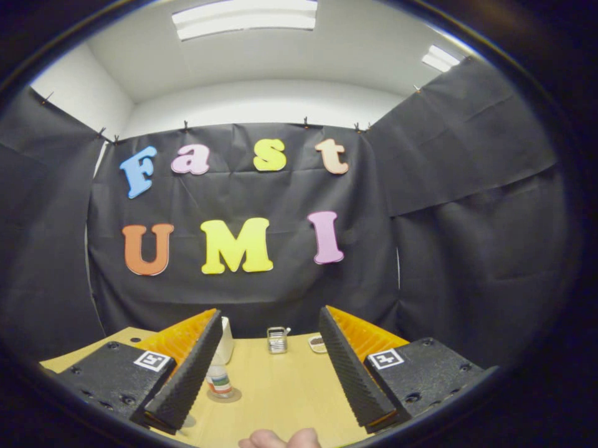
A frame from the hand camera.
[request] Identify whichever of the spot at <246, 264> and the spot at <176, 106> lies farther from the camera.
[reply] spot at <176, 106>
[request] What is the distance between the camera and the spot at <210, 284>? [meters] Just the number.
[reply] 0.855
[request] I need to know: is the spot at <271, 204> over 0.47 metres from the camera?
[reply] Yes.
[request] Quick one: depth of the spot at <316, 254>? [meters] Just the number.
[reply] 0.977
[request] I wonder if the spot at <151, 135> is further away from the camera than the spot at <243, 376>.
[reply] Yes.
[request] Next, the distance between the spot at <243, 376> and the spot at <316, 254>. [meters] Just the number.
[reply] 0.693
